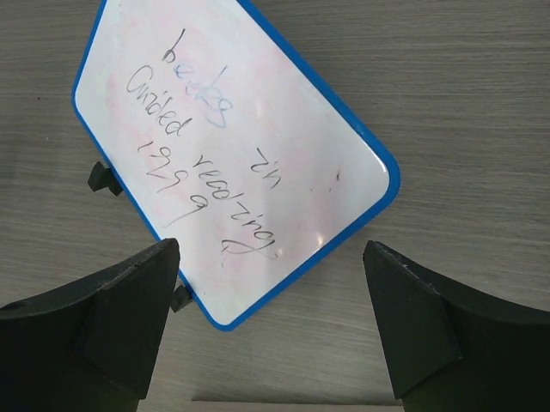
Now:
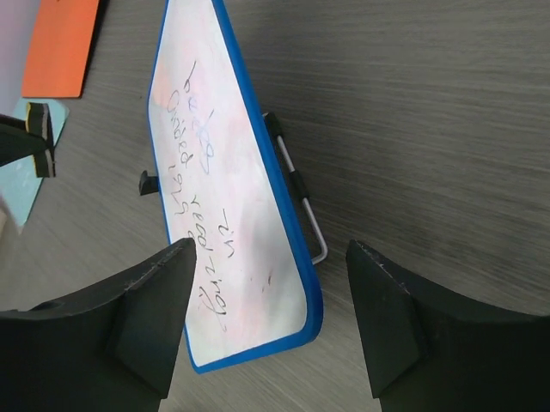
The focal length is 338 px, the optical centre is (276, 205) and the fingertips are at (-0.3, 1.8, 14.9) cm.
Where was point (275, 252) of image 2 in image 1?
[342, 150]
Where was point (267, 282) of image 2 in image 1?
[335, 180]
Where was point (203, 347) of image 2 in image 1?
[234, 298]
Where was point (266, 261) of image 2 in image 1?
[331, 163]
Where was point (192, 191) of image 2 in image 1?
[193, 155]
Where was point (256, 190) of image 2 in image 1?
[307, 113]
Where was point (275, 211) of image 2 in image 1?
[337, 119]
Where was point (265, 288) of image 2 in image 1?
[334, 186]
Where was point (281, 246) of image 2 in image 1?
[349, 143]
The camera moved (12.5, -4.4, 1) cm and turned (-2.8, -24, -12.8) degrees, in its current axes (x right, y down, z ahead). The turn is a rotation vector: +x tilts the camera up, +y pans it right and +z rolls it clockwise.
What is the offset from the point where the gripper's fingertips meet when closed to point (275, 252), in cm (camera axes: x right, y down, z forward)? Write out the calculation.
In image 1: (342, 150)
Lens distortion: small
With the camera's turn undone = (342, 150) rotated by (2.8, 24, 12.8) degrees = (530, 157)
Shift in x = 530 - 275 = 255 px
Pixels from centre = 530 - 276 = 254 px
Depth = (focal length × move right - pixels from centre × move ahead) / shift = (338 × 12.5 - 254 × 1) / 255 = (4225 - 254) / 255 = 3971 / 255 = 15.6 cm
Right of the camera = (x - centre x) × depth / focal length = (275 - 276) × 15.6 / 338 = 0.0 cm
Down from the camera = (y - centre y) × depth / focal length = (252 - 205) × 15.6 / 338 = 2.2 cm
From the fingertips = (right, down, depth) - fingertips = (0.0, 2.2, 15.6) - (-0.3, 1.8, 14.9) = (0.3, 0.4, 0.7) cm
Would the fingertips close on that exact spot? yes
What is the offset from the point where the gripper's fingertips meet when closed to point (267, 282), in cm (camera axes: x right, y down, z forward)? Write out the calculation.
In image 1: (335, 180)
Lens distortion: small
With the camera's turn undone = (335, 180) rotated by (2.8, 24, 12.8) degrees = (510, 191)
Shift in x = 510 - 267 = 243 px
Pixels from centre = 510 - 276 = 234 px
Depth = (focal length × move right - pixels from centre × move ahead) / shift = (338 × 12.5 - 234 × 1) / 243 = (4225 - 234) / 243 = 3991 / 243 = 16.4 cm
Right of the camera = (x - centre x) × depth / focal length = (267 - 276) × 16.4 / 338 = -0.4 cm
Down from the camera = (y - centre y) × depth / focal length = (282 - 205) × 16.4 / 338 = 3.7 cm
From the fingertips = (right, down, depth) - fingertips = (-0.4, 3.7, 16.4) - (-0.3, 1.8, 14.9) = (-0.1, 1.9, 1.5) cm
Would the fingertips close on that exact spot? no
